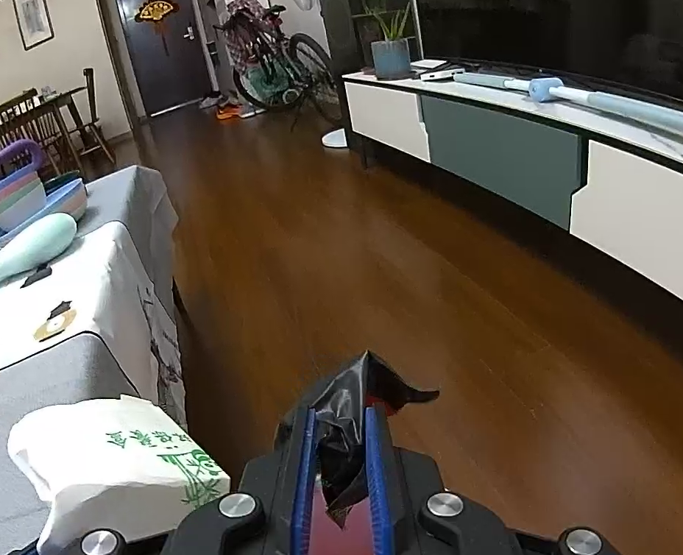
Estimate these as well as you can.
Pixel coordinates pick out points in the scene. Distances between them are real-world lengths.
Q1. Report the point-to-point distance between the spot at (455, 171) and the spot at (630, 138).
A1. approx 60.6 centimeters

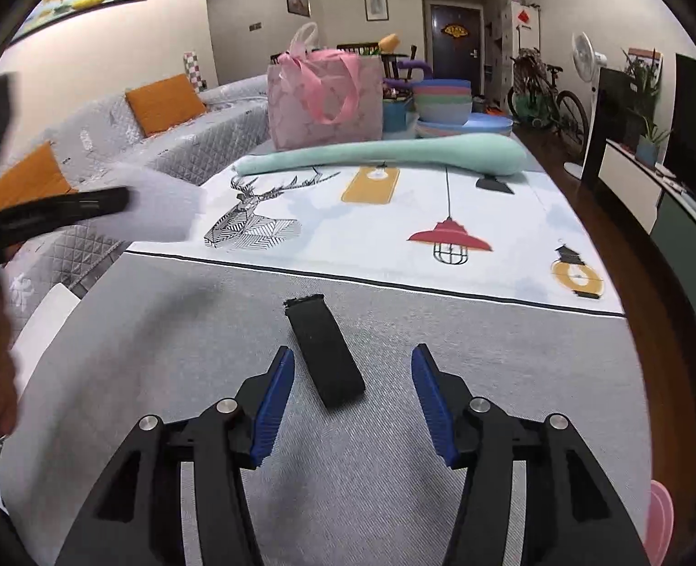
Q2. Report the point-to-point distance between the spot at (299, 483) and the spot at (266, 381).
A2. approx 7.3 centimeters

